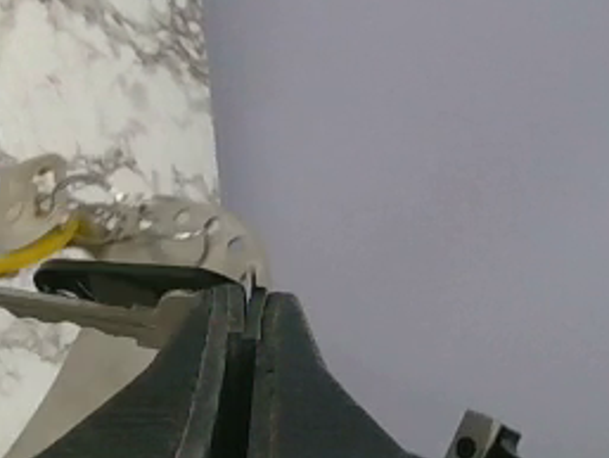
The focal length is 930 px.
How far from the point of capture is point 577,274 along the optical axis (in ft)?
2.47

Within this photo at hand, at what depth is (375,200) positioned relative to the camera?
79.5cm

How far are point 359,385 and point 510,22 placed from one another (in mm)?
332

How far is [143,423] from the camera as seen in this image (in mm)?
92

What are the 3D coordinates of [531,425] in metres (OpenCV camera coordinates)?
(0.187, 0.162, 0.775)

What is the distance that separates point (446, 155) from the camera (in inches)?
30.52

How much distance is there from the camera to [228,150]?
0.82 m

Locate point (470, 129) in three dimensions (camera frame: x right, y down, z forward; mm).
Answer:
(137, -83, 767)

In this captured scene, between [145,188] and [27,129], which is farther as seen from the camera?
[145,188]

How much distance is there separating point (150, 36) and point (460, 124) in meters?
0.26

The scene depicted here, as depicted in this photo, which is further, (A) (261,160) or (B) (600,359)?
(A) (261,160)

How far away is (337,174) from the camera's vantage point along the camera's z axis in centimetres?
80.2

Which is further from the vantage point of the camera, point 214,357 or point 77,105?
point 77,105

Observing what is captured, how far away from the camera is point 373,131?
2.592 ft

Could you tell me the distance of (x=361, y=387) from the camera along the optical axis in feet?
2.67

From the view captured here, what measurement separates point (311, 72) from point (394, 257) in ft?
0.57

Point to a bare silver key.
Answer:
[91, 312]

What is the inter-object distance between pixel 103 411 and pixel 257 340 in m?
0.03
